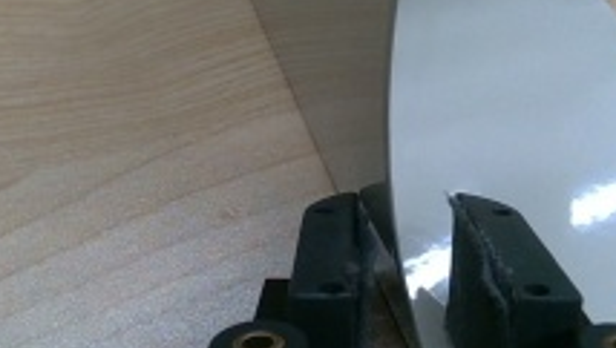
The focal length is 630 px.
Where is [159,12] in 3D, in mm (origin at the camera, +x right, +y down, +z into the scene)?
(-35, -38, 153)

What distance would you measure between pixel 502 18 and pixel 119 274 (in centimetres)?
10.8

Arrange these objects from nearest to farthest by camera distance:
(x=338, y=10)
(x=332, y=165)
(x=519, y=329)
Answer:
(x=519, y=329) < (x=338, y=10) < (x=332, y=165)

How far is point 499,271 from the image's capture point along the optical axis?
0.07 metres

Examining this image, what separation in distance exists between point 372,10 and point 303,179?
52 millimetres

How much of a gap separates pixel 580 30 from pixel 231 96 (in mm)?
88

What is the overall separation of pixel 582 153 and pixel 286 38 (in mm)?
68

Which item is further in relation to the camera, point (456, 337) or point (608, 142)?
point (608, 142)

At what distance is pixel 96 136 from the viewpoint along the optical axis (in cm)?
13.1

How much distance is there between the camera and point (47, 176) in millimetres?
125

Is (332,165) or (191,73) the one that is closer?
(332,165)

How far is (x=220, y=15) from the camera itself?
0.15m

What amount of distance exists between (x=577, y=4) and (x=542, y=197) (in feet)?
0.21

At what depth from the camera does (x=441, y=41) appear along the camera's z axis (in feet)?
0.49

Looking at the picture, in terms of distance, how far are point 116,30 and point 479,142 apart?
0.09 metres

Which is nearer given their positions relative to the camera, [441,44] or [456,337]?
[456,337]

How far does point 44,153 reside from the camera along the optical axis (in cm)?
12.9

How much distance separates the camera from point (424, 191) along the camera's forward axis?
0.11 m

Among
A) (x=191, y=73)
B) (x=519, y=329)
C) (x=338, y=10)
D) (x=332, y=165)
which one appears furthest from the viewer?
(x=191, y=73)

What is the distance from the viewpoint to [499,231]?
0.272 feet

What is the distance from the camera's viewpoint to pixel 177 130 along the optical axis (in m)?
0.13

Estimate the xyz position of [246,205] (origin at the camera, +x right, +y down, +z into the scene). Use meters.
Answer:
(-0.012, 0.006, 0.123)

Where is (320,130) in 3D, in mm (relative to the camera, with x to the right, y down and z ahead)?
(3, -8, 123)
